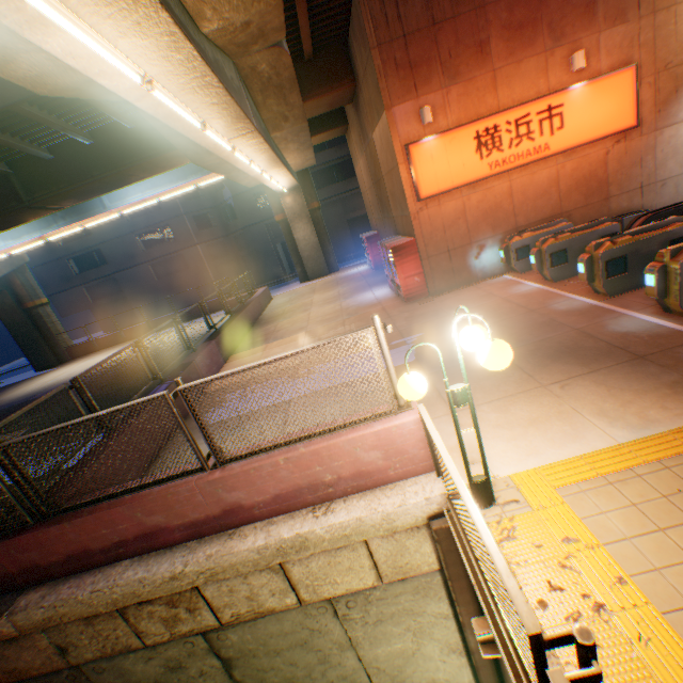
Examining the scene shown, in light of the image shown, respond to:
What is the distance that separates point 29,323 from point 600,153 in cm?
3440

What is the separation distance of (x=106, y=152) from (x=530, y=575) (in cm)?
1745

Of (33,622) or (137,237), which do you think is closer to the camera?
(33,622)

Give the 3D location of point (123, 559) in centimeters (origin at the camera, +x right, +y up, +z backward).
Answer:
(-302, -302, -473)

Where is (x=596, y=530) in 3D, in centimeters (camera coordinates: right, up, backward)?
(239, -178, -321)

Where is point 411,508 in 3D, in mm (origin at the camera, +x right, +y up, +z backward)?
(848, -2025, -4141)

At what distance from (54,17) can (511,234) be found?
11.5 metres

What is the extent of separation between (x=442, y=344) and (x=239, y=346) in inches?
347

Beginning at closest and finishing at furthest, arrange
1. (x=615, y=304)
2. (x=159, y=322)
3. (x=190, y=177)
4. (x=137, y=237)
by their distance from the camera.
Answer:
(x=615, y=304)
(x=190, y=177)
(x=159, y=322)
(x=137, y=237)

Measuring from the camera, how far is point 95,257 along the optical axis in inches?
1361

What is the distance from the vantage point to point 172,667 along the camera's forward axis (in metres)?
5.27

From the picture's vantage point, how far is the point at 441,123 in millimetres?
10125

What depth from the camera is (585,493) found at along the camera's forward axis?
141 inches

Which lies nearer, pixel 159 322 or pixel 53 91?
pixel 53 91

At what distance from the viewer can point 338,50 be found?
40.5 feet

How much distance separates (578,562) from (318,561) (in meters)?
3.05

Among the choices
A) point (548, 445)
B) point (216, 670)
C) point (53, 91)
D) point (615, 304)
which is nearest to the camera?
point (548, 445)

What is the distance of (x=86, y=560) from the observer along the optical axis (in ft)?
15.5

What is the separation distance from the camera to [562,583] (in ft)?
9.51

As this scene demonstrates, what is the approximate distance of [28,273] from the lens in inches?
992

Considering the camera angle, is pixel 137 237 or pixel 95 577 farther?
pixel 137 237

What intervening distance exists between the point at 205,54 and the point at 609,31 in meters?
11.3

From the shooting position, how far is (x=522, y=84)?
9.88m
